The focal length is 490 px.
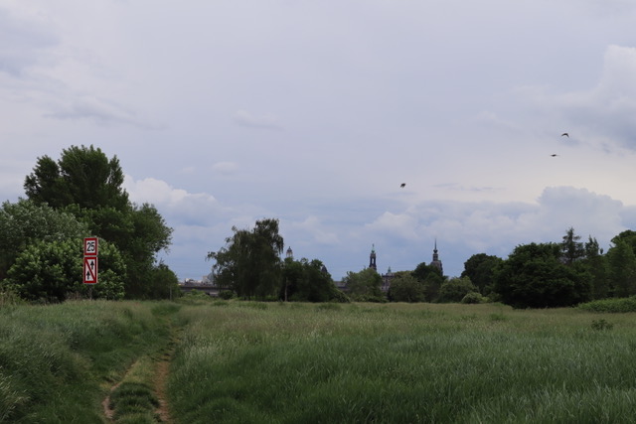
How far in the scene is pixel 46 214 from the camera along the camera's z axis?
4103cm

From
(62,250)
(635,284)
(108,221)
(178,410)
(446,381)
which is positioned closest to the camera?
(446,381)

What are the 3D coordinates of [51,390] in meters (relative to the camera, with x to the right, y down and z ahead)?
(-5.27, 3.53, 9.66)

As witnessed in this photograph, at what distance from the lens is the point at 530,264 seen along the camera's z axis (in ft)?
163

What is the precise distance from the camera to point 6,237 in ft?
127

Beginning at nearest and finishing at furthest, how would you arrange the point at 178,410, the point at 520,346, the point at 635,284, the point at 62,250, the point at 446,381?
the point at 446,381 → the point at 178,410 → the point at 520,346 → the point at 62,250 → the point at 635,284

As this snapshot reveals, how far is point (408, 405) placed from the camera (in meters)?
6.73

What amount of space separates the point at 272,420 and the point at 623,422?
4.56m

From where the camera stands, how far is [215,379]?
1029 cm

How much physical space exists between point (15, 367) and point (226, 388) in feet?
13.2

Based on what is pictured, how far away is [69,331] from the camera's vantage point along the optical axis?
553 inches

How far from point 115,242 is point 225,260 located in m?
25.3

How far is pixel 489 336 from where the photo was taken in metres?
14.2

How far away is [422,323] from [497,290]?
1245 inches

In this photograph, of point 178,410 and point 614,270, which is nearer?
point 178,410

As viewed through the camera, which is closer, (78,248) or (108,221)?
(78,248)

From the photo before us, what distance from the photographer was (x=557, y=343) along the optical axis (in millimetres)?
11906

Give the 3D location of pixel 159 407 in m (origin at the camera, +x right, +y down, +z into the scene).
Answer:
(-3.33, 4.11, 10.27)

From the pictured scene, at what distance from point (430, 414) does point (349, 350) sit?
4665 millimetres

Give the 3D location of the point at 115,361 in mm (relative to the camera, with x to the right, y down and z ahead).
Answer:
(-5889, 4369, 14242)

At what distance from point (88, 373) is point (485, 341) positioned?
9.93 meters

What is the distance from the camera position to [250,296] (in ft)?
244

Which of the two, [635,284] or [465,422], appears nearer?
[465,422]
